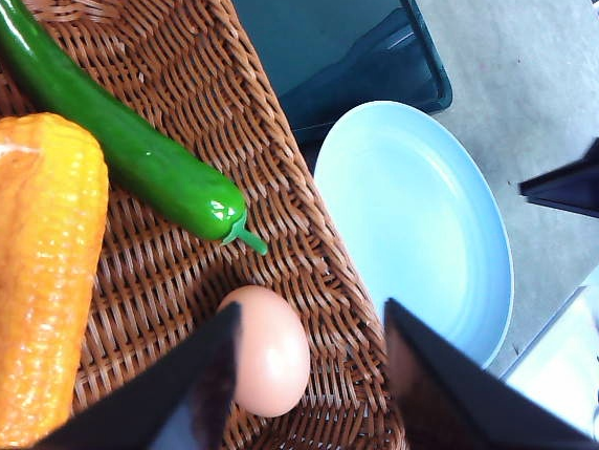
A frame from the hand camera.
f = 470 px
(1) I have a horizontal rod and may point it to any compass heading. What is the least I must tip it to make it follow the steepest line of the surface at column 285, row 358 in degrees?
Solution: 4
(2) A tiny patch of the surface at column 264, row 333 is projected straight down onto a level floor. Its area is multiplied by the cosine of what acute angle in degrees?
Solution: 24
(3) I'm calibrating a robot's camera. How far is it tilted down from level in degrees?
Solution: 52
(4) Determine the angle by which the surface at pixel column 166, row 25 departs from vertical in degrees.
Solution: 19
